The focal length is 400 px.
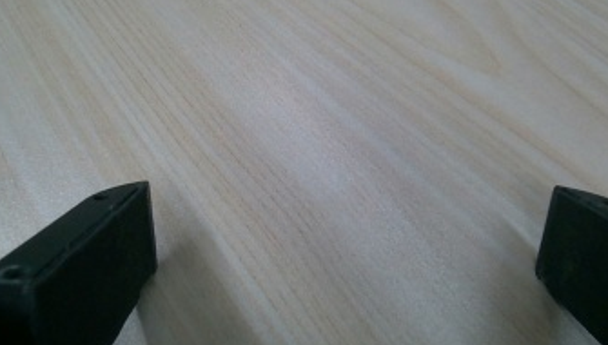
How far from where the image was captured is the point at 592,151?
0.368 ft

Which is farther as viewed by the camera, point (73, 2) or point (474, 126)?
point (73, 2)

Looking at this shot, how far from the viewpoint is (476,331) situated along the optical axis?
0.301ft

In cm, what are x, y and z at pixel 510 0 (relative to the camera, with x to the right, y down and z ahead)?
(7.4, -6.1, 13.9)

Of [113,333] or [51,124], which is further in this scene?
[51,124]

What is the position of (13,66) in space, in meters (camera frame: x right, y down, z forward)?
(-0.094, -0.035, 0.127)

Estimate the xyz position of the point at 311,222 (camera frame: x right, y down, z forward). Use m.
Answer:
(0.002, 0.013, 0.104)

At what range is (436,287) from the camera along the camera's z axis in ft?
0.316

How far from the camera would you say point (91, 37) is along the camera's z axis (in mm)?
132

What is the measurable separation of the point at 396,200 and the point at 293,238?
0.097 feet

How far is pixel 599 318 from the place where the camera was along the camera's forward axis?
0.235 feet

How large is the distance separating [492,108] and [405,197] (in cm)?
4.2

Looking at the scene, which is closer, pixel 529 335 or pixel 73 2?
pixel 529 335

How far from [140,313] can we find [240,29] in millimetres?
92

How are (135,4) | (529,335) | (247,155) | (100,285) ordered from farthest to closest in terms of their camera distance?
(135,4) → (247,155) → (529,335) → (100,285)

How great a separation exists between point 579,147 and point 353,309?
0.081 meters

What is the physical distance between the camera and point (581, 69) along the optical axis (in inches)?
4.93

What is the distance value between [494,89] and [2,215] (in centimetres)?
14.5

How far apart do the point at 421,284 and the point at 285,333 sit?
0.035 metres

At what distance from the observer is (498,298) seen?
9.5 cm

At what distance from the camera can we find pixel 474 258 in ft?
0.326

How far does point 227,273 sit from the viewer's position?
0.321 ft

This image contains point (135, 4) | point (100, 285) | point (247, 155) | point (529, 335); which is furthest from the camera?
point (135, 4)
